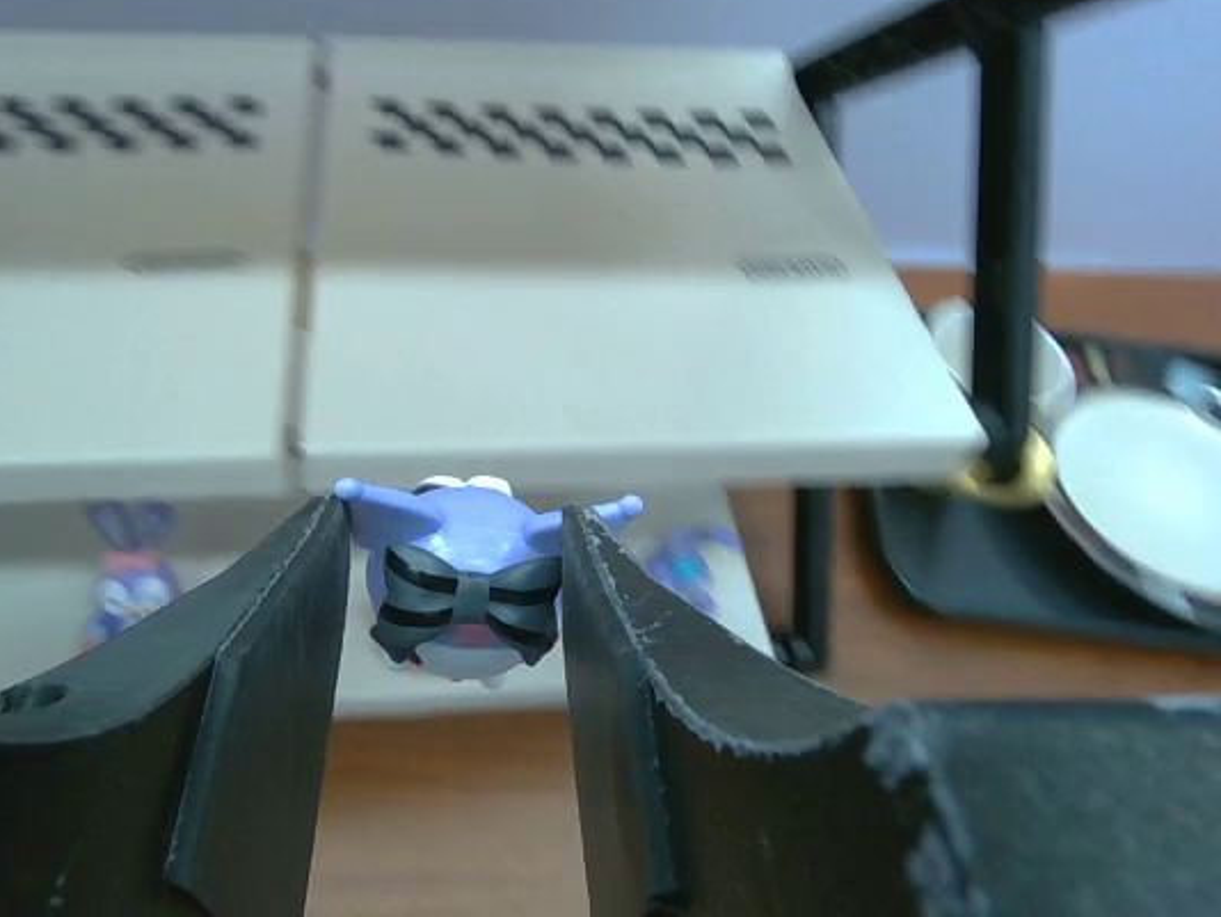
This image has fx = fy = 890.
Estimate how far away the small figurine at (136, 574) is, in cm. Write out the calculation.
Real size ≈ 3.1 cm
Edges: (105, 574), (175, 575)
Apparent size = sqrt((175 - 105)^2 + (575 - 574)^2) = 70 px
Distance from the camera = focal length * real size / apparent size = 890 * 3.1 / 70 = 39.4 cm
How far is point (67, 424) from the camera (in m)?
0.27
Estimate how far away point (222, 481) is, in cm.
27.4
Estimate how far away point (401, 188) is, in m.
0.36
